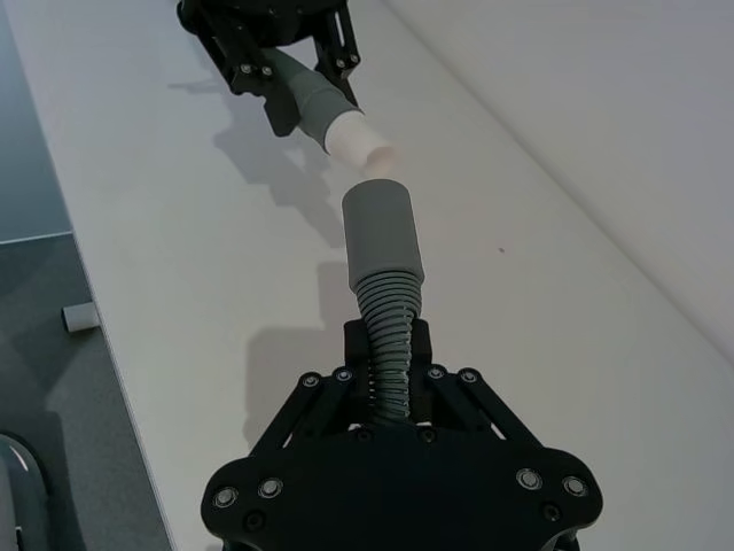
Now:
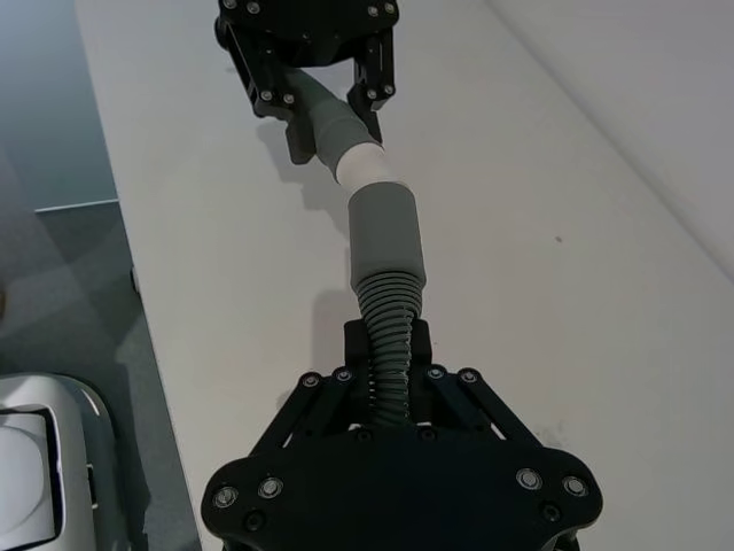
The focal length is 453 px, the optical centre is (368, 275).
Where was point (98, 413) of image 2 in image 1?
[27, 469]
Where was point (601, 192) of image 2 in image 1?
[535, 208]
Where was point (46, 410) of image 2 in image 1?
out of view
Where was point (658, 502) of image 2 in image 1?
[611, 482]
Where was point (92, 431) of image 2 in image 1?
[22, 489]
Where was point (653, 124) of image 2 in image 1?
[573, 148]
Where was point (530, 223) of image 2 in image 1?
[476, 237]
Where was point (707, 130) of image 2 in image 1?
[618, 152]
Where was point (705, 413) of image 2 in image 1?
[642, 399]
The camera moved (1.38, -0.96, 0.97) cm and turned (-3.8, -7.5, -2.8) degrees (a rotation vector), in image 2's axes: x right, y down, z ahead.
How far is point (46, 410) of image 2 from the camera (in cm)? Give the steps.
Same point in image 1: out of view, so can't triangulate
Depth by eye ≈ 54.0 cm
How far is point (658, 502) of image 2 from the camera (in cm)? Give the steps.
Same point in image 1: (611, 482)
Lens distortion: small
With the camera's turn undone = (611, 482) rotated by (3.8, 7.5, 2.8) degrees = (674, 475)
Disparity in y = 475 - 502 = -27 px
Pixels from centre = 475 - 275 = 200 px
Depth = (focal length · move down - pixels from centre · move ahead) / disparity = (453 · (-0.96) - 200 · 0.97) / (-27) = (-434.88 - 194) / (-27) = -628.88 / (-27) = 23.3 cm
